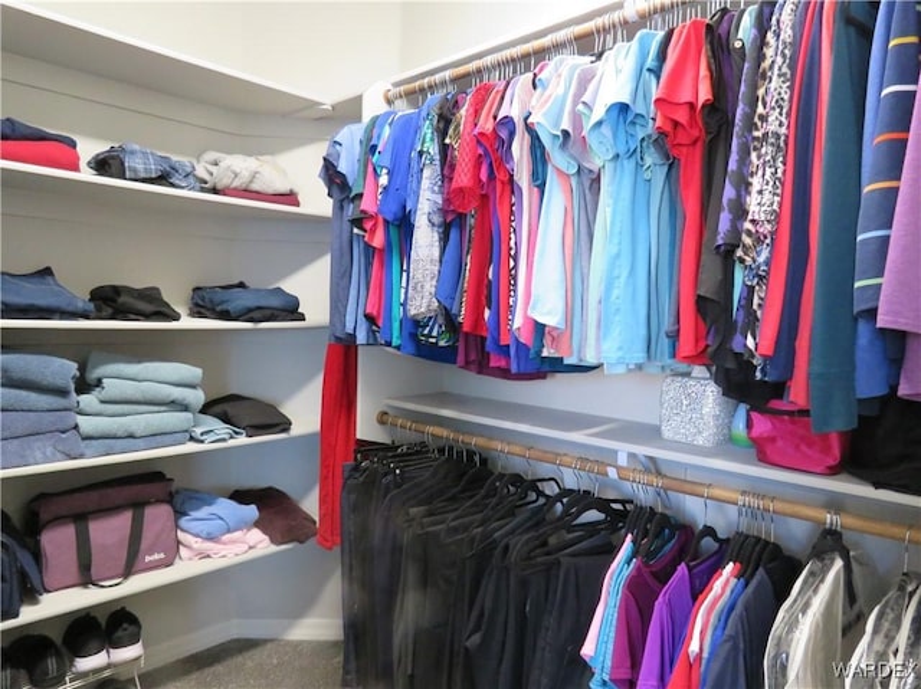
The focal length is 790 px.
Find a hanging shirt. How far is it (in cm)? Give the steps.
Location: (688, 151)
Opposite edges: (685, 25), (691, 361)
Size in the image = √((691 − 685)² + (361 − 25)²) = 336 px
Real size ≈ 63.2 cm
Distance from the camera = focal length × real size ÷ size in the image = 790 × 63.2 ÷ 336 = 148.6 cm
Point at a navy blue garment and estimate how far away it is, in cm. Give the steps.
Location: (242, 299)
Opposite edges: (192, 298), (300, 302)
Size in the image = √((300 − 192)² + (302 − 298)²) = 108 px
Real size ≈ 32.0 cm
Distance from the camera = focal length × real size ÷ size in the image = 790 × 32.0 ÷ 108 = 234.1 cm
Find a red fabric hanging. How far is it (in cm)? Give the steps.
Location: (336, 435)
Opposite edges: (327, 548), (343, 344)
Size in the image = √((343 − 327)² + (548 − 344)²) = 205 px
Real size ≈ 63.1 cm
Distance from the camera = focal length × real size ÷ size in the image = 790 × 63.1 ÷ 205 = 243.2 cm
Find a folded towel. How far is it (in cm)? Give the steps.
Location: (138, 370)
Opposite edges: (85, 366), (200, 376)
Size in the image = √((200 − 85)² + (376 − 366)²) = 115 px
Real size ≈ 31.1 cm
Distance from the camera = focal length × real size ÷ size in the image = 790 × 31.1 ÷ 115 = 213.6 cm
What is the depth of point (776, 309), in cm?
135.9
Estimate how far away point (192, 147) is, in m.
2.468
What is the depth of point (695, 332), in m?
1.483
